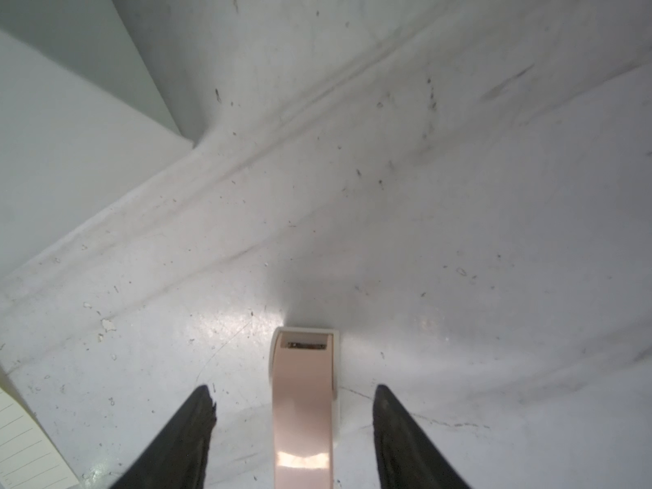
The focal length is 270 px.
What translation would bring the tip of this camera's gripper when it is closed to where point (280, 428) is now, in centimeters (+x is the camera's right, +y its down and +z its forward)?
(-0.6, 1.4, 0.7)

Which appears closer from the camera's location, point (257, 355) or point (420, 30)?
point (420, 30)

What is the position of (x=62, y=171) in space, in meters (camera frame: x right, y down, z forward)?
(-0.092, -0.024, 0.084)

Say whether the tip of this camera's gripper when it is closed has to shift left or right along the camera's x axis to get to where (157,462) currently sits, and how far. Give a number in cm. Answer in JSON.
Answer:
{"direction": "left", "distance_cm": 2.7}

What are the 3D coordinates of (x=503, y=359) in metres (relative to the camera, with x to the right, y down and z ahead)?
(0.073, 0.045, 0.125)

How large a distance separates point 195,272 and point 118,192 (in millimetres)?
49

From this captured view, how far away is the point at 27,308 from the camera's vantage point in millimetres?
139

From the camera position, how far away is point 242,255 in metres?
0.12

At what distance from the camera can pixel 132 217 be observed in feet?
0.40

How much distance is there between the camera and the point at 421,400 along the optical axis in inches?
5.21

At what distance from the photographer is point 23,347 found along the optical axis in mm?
146

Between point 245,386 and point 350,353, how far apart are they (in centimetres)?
5.9

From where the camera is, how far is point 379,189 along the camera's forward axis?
11.4 centimetres

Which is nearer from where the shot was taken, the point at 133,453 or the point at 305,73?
the point at 305,73

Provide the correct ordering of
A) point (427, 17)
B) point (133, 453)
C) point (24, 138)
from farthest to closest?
point (133, 453), point (427, 17), point (24, 138)

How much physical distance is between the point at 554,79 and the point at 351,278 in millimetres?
95

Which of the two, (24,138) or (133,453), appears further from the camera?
(133,453)

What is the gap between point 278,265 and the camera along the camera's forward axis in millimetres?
123

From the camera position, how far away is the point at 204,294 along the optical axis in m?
0.13

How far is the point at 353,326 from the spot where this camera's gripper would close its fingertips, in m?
0.04

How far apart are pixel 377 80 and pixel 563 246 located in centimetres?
9.0

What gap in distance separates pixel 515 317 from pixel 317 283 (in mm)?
81

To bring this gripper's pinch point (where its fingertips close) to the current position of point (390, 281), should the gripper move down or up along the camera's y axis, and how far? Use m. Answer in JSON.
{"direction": "up", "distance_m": 0.036}

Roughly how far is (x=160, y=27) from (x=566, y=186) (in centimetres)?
16.6

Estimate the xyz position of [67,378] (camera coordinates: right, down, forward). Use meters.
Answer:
(-0.158, 0.077, 0.148)

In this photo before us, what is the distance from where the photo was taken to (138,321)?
0.443 feet

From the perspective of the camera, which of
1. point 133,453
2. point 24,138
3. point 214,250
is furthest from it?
point 133,453
